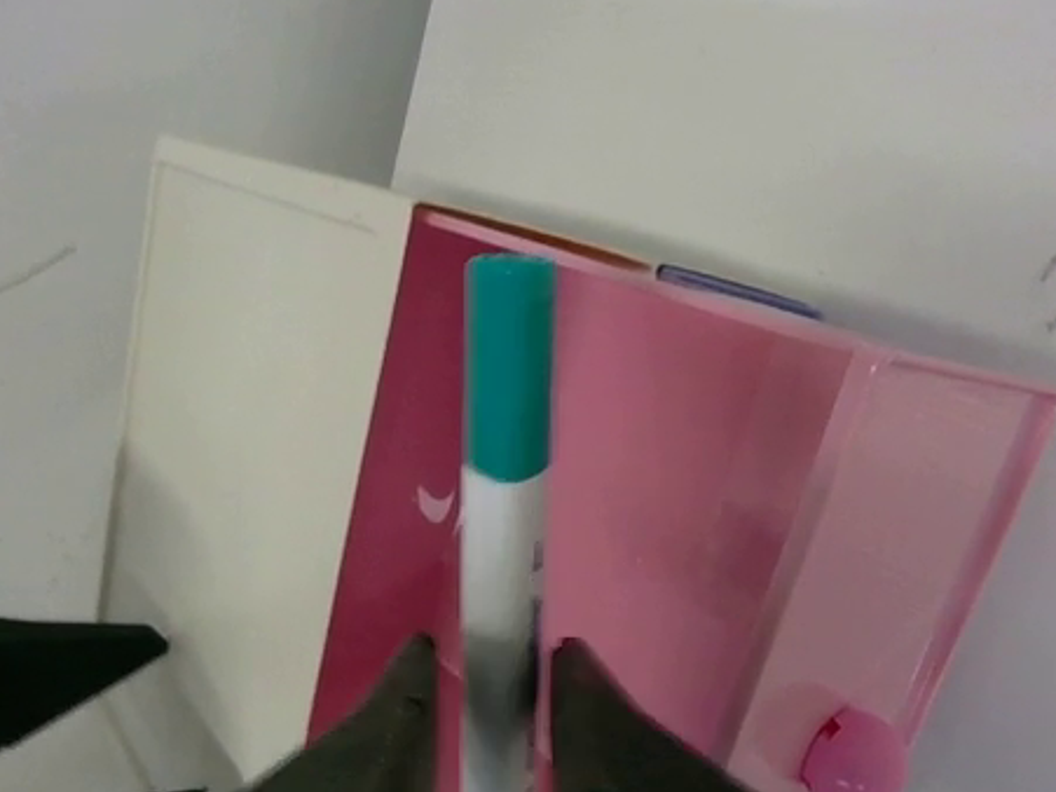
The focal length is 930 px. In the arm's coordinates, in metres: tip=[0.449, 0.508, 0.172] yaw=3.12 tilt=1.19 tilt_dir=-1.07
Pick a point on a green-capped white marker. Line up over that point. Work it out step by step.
Green-capped white marker: pixel (509, 289)
Spot straight below the gripper: (985, 622)
Error right in the picture ≈ 0.026 m (measured parallel to the ground, though from here the point appears left of the landing spot)
Error up in the picture ≈ 0.049 m
Picture right, in the arm's axes = (cos(yaw), sin(yaw)) = (cos(3.12), sin(3.12)) = (-1.000, 0.022)
Picture up, in the arm's axes = (-sin(yaw), cos(yaw)) = (-0.022, -1.000)
Move = error right · picture right + error up · picture up = 0.026 · (-1.000, 0.022) + 0.049 · (-0.022, -1.000) = (-0.027, -0.048) m
Goal = tip + move = (0.449, 0.508) + (-0.027, -0.048) = (0.422, 0.460) m
Distance to move = √((-0.027)² + (-0.048)²) = 0.055 m
Lined up before moving (within 0.02 m)? 0.055 ≥ 0.02, so no
